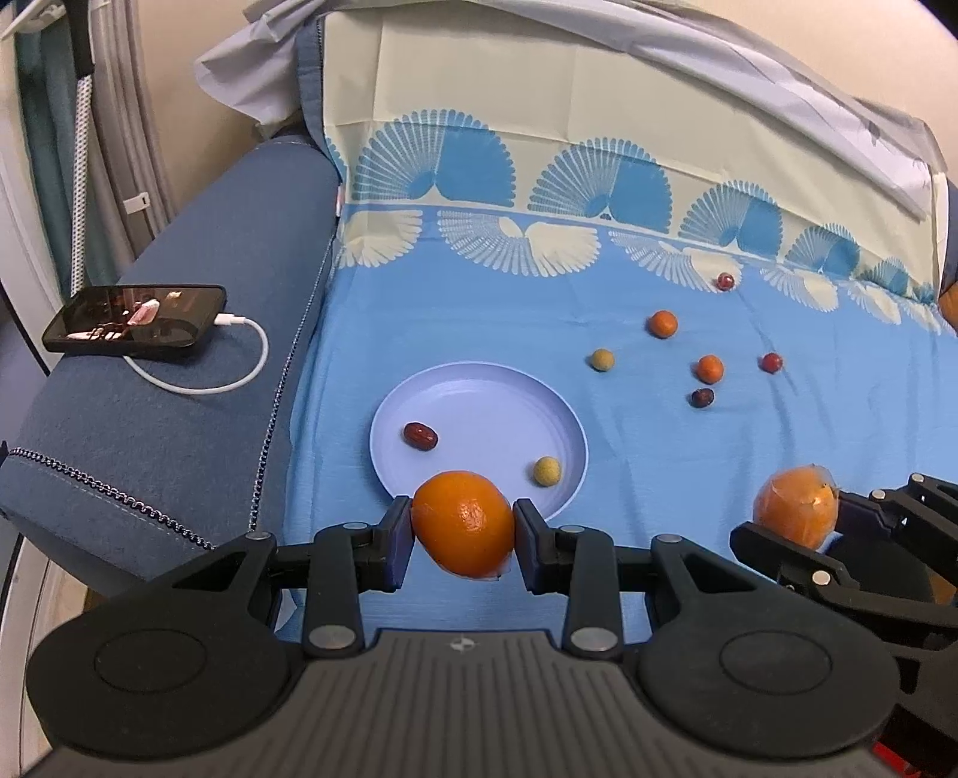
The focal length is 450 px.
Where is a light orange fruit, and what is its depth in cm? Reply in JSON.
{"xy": [464, 522], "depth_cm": 12.9}
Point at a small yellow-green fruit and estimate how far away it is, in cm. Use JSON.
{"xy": [546, 471], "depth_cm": 39.0}
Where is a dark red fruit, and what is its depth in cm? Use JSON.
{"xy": [770, 363], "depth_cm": 53.1}
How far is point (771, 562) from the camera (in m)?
0.133
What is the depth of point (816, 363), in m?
0.557
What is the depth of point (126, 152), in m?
0.607
